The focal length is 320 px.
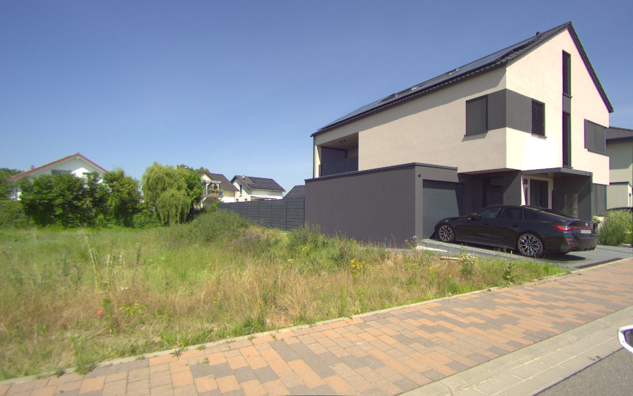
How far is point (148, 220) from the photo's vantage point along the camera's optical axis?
35733 millimetres

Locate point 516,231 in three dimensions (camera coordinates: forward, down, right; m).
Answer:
(9.63, 0.87, 5.86)

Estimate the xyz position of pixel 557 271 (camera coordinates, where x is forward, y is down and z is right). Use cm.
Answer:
(715, 151, 527)

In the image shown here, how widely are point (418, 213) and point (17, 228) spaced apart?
113 feet

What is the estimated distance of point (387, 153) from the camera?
16721 mm

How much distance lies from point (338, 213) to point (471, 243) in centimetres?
659

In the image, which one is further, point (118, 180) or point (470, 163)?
point (118, 180)

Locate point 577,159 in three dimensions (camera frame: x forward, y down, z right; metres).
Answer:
(15.18, -1.83, 12.10)

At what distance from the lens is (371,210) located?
14047 millimetres

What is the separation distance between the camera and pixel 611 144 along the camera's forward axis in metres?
22.6

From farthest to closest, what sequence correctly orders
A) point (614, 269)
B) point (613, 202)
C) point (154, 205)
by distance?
point (154, 205) > point (613, 202) > point (614, 269)

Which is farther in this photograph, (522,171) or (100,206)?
(100,206)

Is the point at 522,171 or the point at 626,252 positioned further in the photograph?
the point at 522,171

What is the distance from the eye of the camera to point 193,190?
36770mm

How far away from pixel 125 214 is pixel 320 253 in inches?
1160

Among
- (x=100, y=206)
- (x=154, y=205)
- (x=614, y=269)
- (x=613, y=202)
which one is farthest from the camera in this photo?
(x=154, y=205)

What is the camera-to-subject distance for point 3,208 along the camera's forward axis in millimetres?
28391

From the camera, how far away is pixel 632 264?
8282mm

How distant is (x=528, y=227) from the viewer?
360 inches

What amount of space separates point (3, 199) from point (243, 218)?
22618 mm

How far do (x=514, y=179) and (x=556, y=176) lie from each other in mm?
2414

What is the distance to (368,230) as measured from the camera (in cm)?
1407

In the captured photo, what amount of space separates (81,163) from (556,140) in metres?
51.7
